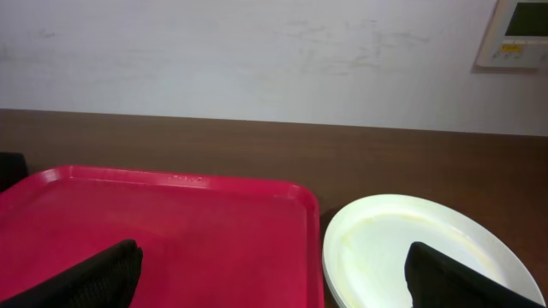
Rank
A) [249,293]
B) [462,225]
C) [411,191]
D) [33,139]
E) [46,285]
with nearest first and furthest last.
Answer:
[46,285] → [249,293] → [462,225] → [411,191] → [33,139]

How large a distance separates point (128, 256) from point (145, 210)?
297 millimetres

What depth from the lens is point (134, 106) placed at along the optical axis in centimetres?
64.5

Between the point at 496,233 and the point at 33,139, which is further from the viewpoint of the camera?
the point at 33,139

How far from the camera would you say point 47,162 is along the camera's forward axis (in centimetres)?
45.9

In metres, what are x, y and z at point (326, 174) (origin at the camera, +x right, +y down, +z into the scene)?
(0.087, 0.035, 0.440)

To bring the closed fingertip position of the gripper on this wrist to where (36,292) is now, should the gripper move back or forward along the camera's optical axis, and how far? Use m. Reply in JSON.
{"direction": "back", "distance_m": 0.035}

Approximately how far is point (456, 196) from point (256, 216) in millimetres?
289

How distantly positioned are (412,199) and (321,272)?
0.152 m

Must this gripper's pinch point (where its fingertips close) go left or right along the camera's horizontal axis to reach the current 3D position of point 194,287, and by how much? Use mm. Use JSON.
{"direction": "left", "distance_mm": 73}

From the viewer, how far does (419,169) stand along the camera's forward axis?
457 mm

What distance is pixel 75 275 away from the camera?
0.219 ft

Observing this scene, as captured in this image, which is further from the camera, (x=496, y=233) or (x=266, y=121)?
(x=266, y=121)

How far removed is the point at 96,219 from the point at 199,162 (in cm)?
17.0

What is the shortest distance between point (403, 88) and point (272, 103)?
27.2 centimetres

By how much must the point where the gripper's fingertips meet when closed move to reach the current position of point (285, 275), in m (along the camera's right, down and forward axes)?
(0.014, 0.088, 0.182)

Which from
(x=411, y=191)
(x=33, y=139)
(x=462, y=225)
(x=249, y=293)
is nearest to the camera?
(x=249, y=293)

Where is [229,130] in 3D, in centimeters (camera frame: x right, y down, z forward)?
(-8.7, -4.7, 58.1)

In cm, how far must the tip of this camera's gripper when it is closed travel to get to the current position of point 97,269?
5.1

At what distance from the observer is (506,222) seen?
349 mm

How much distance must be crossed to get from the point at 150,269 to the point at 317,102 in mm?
450

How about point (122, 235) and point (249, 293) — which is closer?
point (249, 293)

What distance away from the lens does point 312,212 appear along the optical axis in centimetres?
34.5

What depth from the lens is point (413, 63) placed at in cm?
54.1

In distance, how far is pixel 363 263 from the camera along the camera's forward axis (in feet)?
0.927

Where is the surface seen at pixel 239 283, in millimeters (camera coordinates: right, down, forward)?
(-31, 127, 268)

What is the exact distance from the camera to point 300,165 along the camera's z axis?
0.465m
